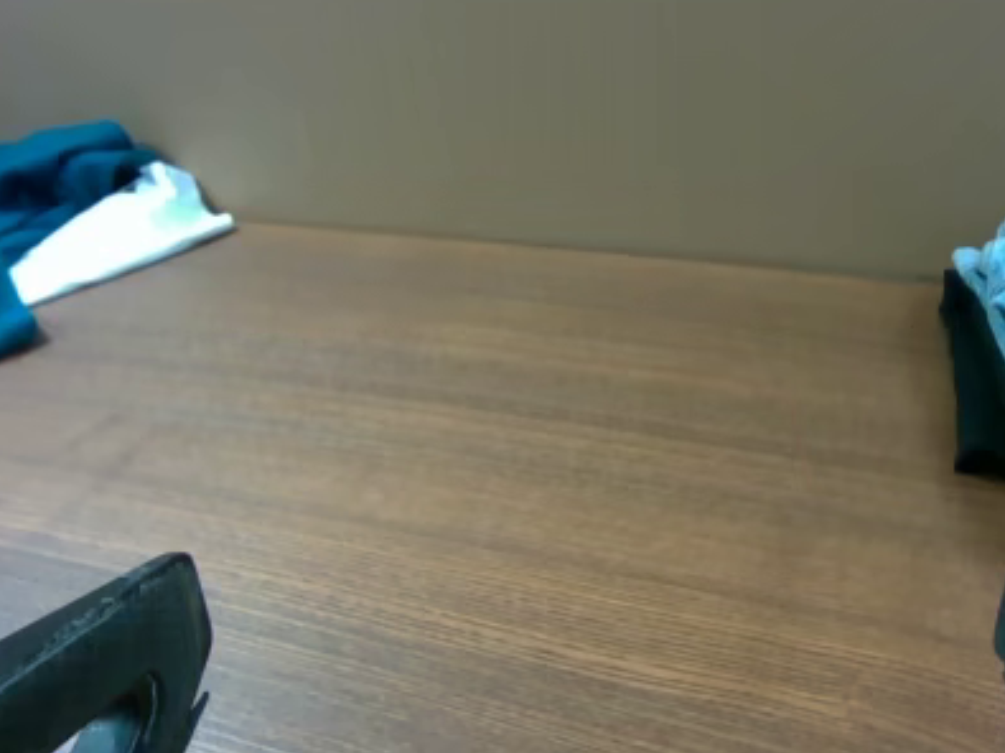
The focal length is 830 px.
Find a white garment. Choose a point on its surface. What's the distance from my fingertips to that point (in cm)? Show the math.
Where the fingertips would meet: at (618, 598), depth ≈ 9.5 cm
White garment: at (151, 220), depth ≈ 66.9 cm
Ahead = object depth - fingertip depth = 66.9 - 9.5 = 57.4 cm
Right of the fingertips ≈ -38.2 cm
Down from the fingertips ≈ -9.6 cm
Distance = sqrt(ahead^2 + right^2 + down^2) = sqrt(57.4^2 + (-38.2)^2 + (-9.6)^2) = 69.6 cm
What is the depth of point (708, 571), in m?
0.349
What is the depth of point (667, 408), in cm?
45.9
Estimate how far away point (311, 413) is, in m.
0.460
